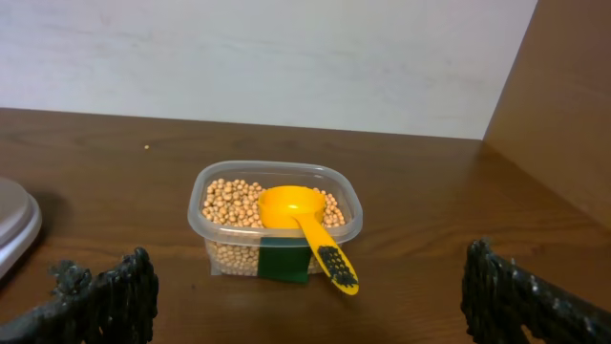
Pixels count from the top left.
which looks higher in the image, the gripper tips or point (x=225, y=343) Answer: The gripper tips.
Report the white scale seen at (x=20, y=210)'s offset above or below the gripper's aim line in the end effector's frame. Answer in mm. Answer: 83 mm down.
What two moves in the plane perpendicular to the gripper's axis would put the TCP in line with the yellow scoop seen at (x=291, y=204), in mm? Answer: 12 mm left and 86 mm down.
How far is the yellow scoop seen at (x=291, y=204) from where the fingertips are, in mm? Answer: About 210 mm.
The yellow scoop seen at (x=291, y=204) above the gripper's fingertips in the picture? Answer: Yes.
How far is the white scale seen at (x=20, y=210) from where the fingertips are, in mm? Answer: About 328 mm.
